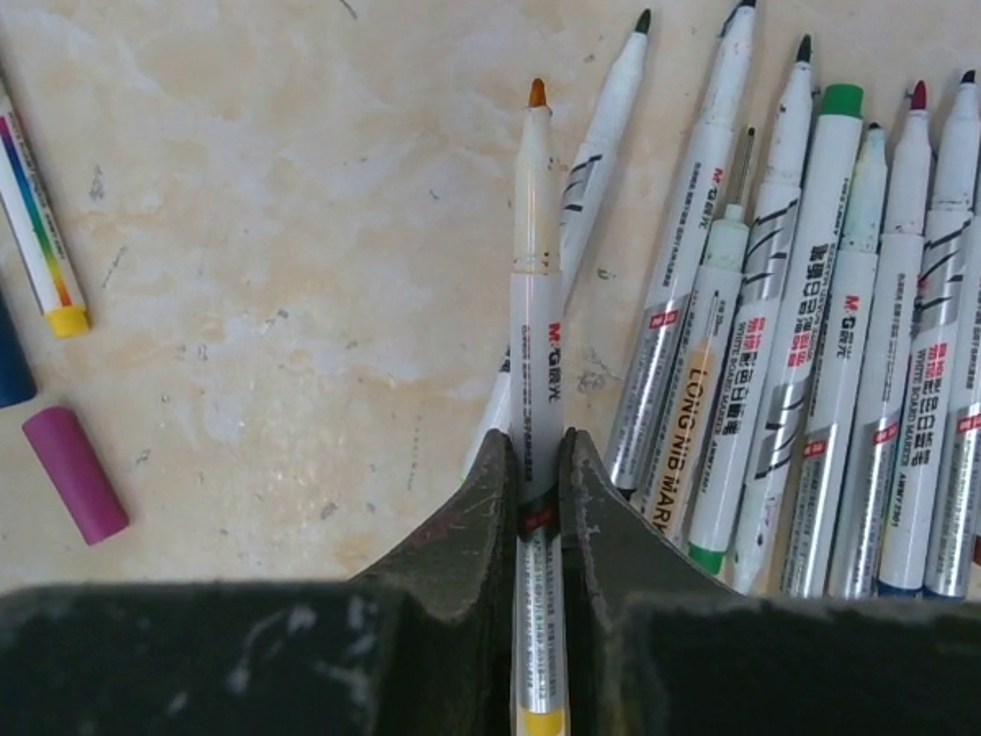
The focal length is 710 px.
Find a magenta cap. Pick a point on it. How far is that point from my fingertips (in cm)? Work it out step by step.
Where the fingertips would meet: at (547, 446), depth ≈ 14.9 cm
Magenta cap: at (53, 429), depth ≈ 20.4 cm
Forward = object depth - fingertip depth = 20.4 - 14.9 = 5.5 cm
Right of the fingertips ≈ -14.6 cm
Down from the fingertips ≈ 0.3 cm
Distance = √(forward² + right² + down²) = √(5.5² + (-14.6)² + 0.3²) = 15.6 cm
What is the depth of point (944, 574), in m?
0.17
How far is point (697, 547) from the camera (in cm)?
18.2
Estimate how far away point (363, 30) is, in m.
0.19
